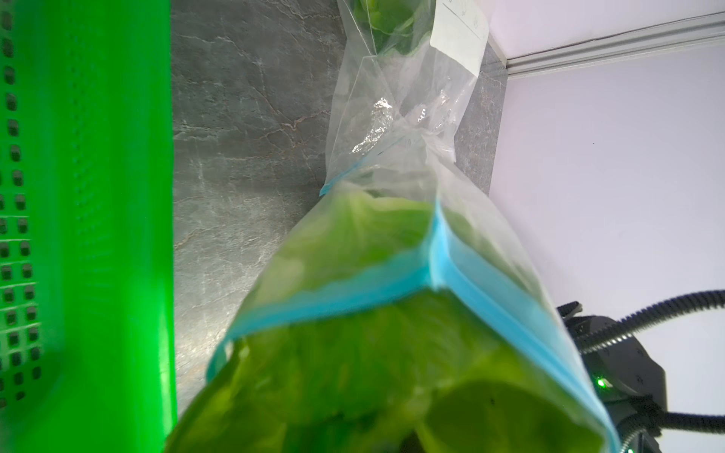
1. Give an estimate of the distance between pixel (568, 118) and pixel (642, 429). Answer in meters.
~0.639 meters
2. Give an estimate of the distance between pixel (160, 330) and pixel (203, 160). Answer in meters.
~0.128 meters
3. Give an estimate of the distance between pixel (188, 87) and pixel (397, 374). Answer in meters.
~0.219 meters
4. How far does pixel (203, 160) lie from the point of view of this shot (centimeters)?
~19.4 centimeters
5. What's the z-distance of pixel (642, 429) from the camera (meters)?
~0.180 meters
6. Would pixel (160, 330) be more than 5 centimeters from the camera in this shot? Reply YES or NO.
YES
